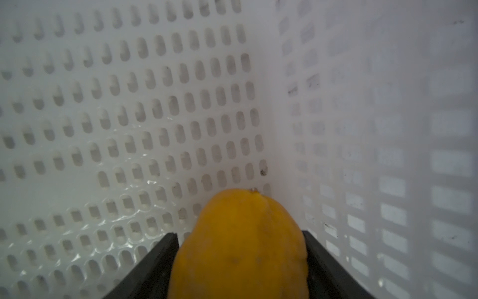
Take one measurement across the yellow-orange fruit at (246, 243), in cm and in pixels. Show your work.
Actual span ≈ 5.4 cm
Edge pixels: (182, 243), (305, 243)
Span in pixels = 305 − 182 = 123 px
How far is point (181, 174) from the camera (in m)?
0.11
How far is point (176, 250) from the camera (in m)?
0.09
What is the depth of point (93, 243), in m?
0.10
